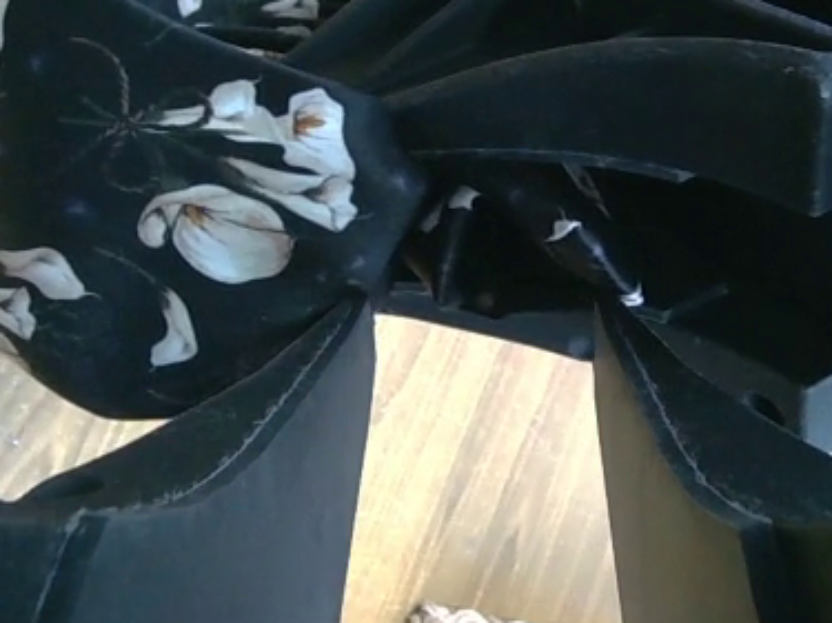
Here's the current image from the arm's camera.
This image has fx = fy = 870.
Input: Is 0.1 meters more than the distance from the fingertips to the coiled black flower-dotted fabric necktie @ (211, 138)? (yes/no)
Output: yes
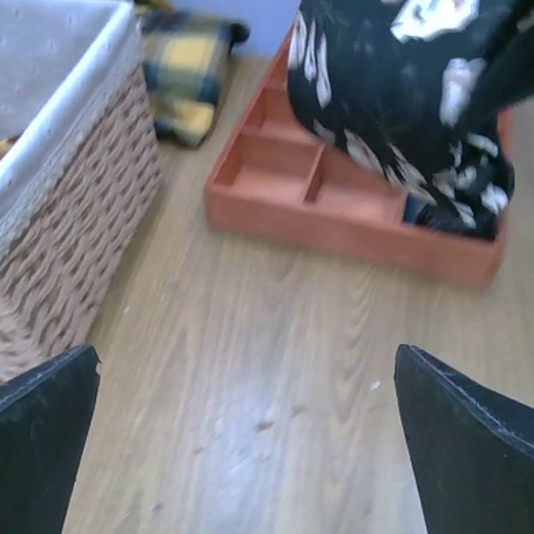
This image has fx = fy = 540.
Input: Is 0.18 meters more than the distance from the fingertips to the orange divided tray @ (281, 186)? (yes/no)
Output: no
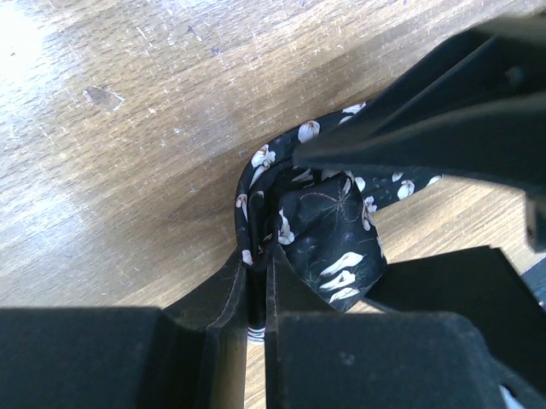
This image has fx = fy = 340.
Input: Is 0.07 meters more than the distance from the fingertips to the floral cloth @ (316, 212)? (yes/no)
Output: yes
